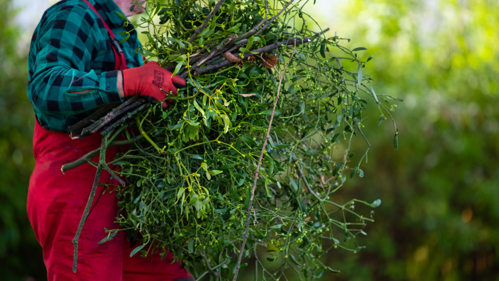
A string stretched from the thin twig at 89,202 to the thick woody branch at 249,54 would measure 2.0 ft.
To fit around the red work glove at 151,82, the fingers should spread 0.3 ft.
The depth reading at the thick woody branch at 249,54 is 5.3 ft.
